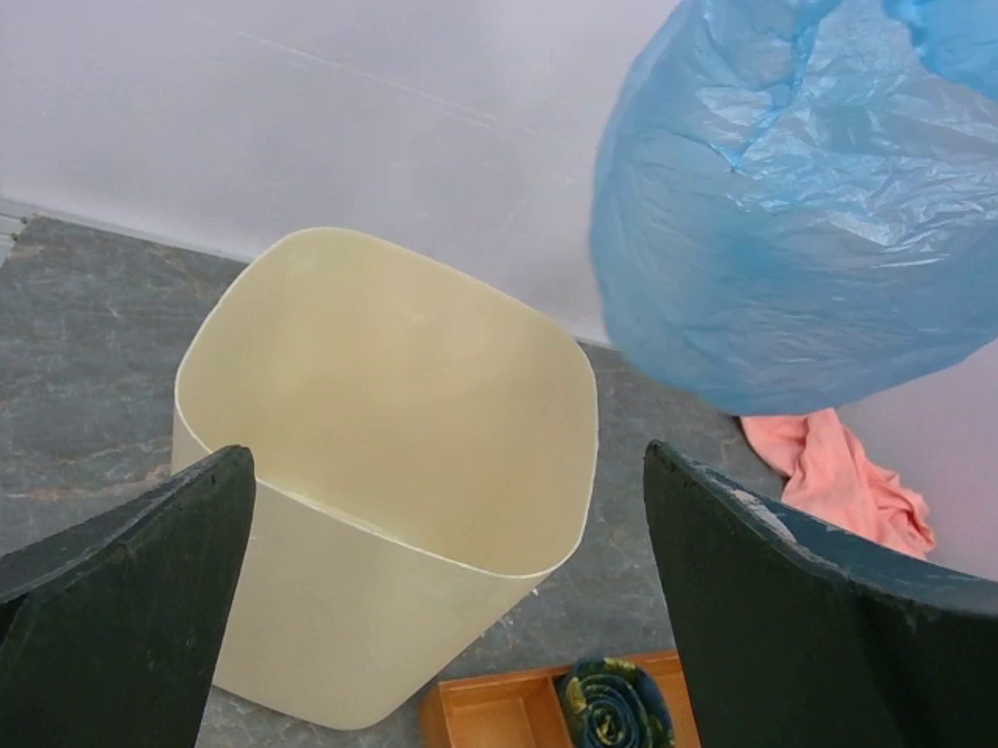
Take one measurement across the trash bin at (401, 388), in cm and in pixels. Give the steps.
Actual span: about 30.5 cm
Edge pixels: (269, 707), (459, 273)
Span in pixels = sqrt((459 - 269)^2 + (707 - 273)^2) = 474 px
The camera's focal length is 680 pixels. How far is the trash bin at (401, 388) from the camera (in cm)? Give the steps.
Depth = focal length * actual span / span in pixels = 680 * 30.5 / 474 = 43.8 cm
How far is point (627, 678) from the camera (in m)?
0.518
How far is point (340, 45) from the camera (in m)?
0.640
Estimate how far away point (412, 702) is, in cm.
50.0
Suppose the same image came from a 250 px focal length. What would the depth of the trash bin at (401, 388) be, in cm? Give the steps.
Depth = focal length * actual span / span in pixels = 250 * 30.5 / 474 = 16.1 cm
